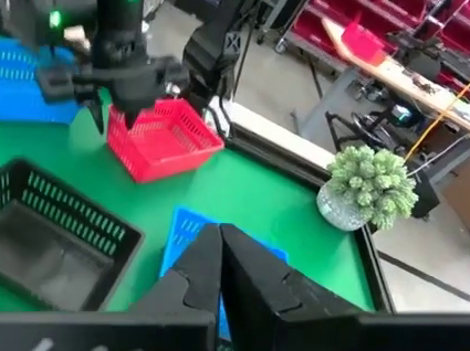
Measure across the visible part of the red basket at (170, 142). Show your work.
Physical size ≈ 15.6 cm
Edges: (110, 146), (213, 133)
Size in the image = √((213 − 110)² + (146 − 133)²) = 104 px
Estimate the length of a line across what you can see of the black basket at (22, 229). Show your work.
Physical size ≈ 10.6 cm
Edges: (6, 284), (64, 184)
Size in the image = √((64 − 6)² + (284 − 184)²) = 116 px
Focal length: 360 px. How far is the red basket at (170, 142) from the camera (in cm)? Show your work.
Distance from the camera = focal length × physical size / size in the image = 360 × 15.6 / 104 = 54.0 cm
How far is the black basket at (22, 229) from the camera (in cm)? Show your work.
Distance from the camera = focal length × physical size / size in the image = 360 × 10.6 / 116 = 32.9 cm
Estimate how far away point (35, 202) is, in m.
0.374
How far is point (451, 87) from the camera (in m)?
3.114
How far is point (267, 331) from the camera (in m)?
0.063
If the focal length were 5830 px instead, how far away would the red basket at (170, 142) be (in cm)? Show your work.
Distance from the camera = focal length × physical size / size in the image = 5830 × 15.6 / 104 = 874.5 cm
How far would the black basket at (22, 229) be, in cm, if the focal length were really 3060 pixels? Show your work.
Distance from the camera = focal length × physical size / size in the image = 3060 × 10.6 / 116 = 279.6 cm
